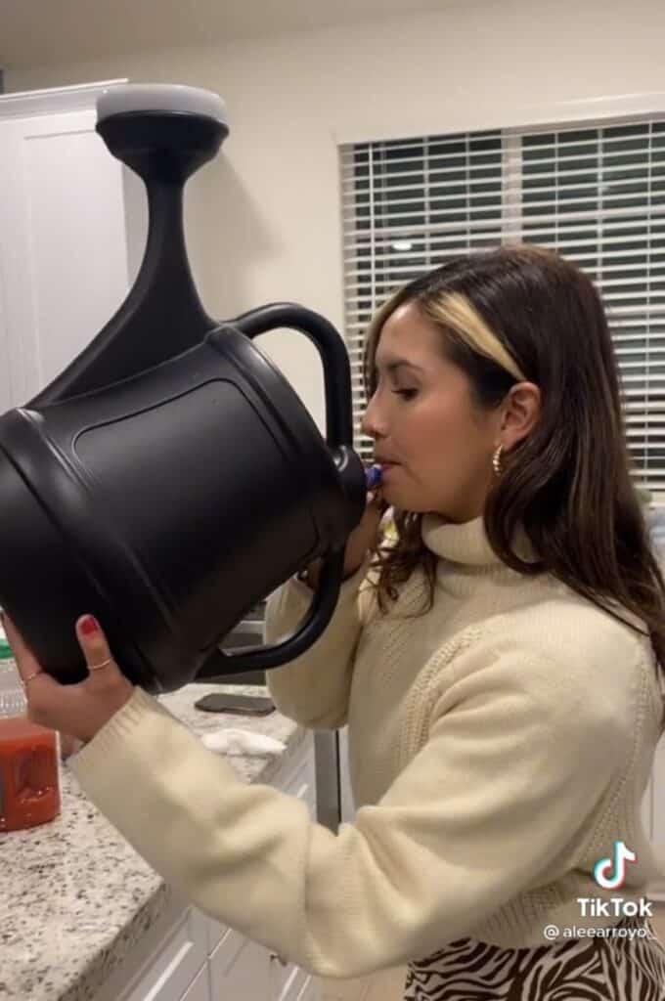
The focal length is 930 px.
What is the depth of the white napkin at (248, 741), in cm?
132.9
